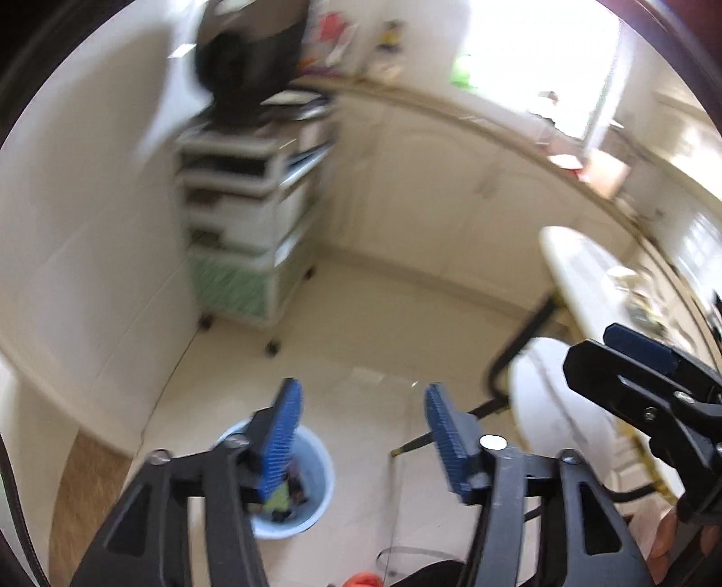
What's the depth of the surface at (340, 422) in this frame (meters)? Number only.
0.771
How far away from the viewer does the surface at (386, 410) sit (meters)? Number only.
0.823
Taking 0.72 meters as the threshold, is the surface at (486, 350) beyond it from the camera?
yes
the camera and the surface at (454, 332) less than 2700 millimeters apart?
yes
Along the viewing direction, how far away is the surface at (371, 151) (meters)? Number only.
0.861
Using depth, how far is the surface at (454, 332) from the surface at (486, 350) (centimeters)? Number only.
15.3
